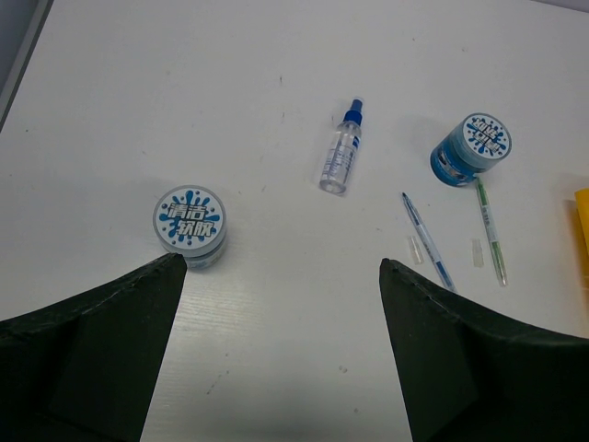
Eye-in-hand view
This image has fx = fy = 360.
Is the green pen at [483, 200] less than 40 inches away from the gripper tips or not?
Yep.
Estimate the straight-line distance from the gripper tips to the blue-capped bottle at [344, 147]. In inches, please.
11.6
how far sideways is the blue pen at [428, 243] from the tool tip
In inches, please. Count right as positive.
+6.4
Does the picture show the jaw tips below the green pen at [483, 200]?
Yep.
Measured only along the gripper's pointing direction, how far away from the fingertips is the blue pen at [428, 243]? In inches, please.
6.8
